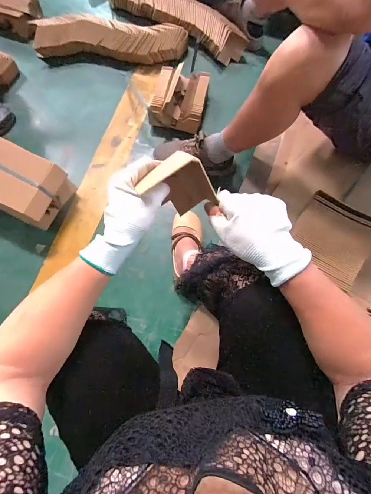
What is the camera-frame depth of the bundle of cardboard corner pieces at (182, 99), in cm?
87.5
